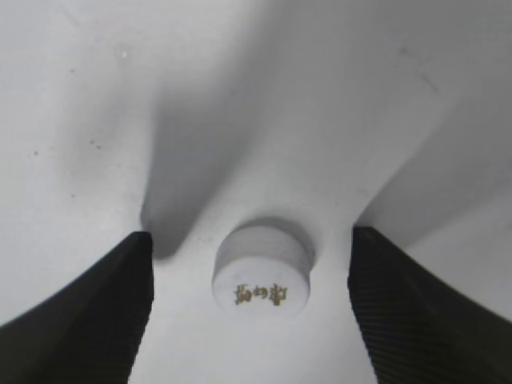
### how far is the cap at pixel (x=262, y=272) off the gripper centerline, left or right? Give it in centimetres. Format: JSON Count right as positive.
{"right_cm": 0.2}

